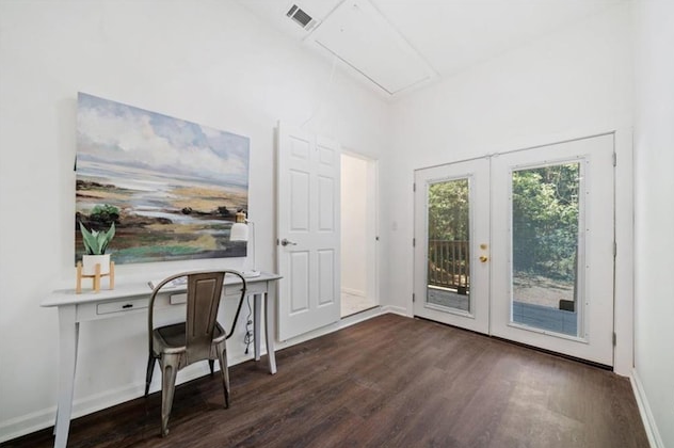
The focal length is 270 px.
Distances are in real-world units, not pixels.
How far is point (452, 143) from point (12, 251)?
3.93m

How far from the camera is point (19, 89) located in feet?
5.11

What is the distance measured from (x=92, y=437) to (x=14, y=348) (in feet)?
2.21

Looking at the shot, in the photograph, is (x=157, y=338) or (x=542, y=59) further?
(x=542, y=59)

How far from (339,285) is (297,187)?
1.26 m

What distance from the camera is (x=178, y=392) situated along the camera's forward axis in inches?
76.8

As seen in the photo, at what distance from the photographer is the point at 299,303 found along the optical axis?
9.04 feet

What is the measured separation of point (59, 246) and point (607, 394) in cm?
384

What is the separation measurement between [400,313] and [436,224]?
1351 millimetres

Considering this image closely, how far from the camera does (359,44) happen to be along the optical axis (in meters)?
2.89

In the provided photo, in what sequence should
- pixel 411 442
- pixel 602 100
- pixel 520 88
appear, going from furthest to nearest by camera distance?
1. pixel 520 88
2. pixel 602 100
3. pixel 411 442

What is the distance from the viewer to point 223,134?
2.32 meters

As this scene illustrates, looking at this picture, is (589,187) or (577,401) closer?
(577,401)

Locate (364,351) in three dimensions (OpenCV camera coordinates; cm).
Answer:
(27, 125, 263)

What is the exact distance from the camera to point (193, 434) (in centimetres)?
154

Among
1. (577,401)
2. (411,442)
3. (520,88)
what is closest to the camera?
(411,442)

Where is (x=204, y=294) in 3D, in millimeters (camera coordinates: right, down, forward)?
(-814, 436, 1648)

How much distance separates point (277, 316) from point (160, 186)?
4.98 feet

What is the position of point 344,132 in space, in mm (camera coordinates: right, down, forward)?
(102, -1147, 3388)

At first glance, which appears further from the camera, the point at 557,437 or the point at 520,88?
the point at 520,88

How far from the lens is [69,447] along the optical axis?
4.71 feet

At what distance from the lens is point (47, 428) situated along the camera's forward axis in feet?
5.21

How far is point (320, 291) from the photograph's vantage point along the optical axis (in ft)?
9.69
